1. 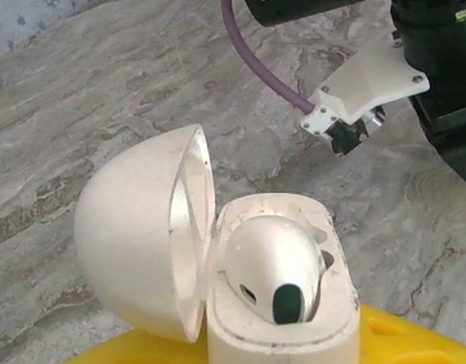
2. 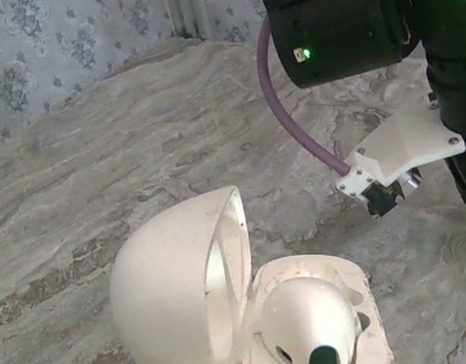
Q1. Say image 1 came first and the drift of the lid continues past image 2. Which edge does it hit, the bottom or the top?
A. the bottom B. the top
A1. A. the bottom

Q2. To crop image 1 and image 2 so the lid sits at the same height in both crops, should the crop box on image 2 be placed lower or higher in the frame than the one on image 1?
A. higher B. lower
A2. B. lower

